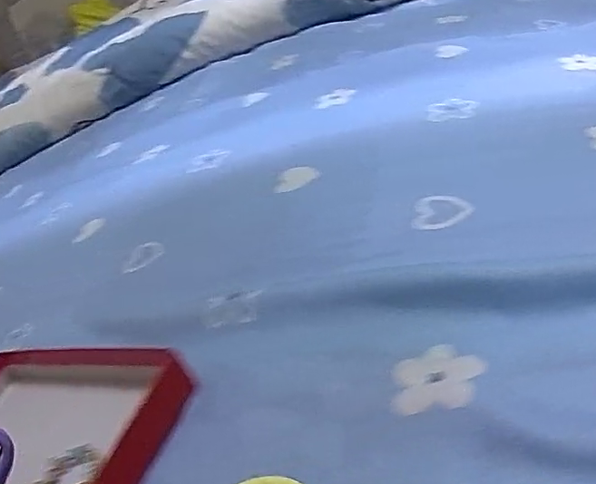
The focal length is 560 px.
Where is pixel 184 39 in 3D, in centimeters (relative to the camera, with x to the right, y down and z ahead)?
(-20.0, -37.4, 95.1)

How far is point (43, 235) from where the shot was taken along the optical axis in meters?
0.647

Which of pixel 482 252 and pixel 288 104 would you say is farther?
pixel 288 104

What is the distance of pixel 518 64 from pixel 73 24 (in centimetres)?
162.0

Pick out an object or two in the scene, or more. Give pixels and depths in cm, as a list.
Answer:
- blue bedsheet (575, 194): 31.2 cm

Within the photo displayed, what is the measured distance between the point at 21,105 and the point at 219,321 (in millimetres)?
1000

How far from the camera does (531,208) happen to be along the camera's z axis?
0.317 meters

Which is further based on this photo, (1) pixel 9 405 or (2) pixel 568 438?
(1) pixel 9 405

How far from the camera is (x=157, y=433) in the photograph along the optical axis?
0.275 meters

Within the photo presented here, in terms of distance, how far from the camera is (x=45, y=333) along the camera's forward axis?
439mm

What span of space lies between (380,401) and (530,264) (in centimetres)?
11.0

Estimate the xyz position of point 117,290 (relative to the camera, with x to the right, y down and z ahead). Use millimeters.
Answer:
(-147, 35, 439)

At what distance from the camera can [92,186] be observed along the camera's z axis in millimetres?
702

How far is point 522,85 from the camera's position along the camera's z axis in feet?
1.510

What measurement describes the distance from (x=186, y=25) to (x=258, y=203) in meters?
0.650

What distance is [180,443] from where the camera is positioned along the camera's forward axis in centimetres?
27.4

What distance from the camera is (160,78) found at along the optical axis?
972 millimetres

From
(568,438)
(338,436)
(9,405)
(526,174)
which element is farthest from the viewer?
(9,405)
